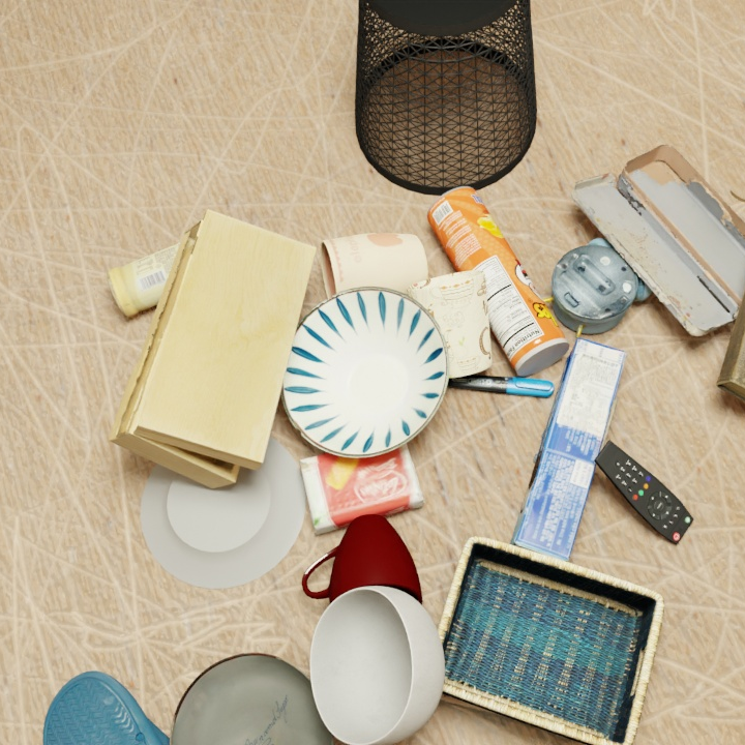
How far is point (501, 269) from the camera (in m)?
0.99
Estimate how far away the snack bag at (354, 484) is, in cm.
96.1
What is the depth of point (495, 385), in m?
0.99
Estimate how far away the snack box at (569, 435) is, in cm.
94.4
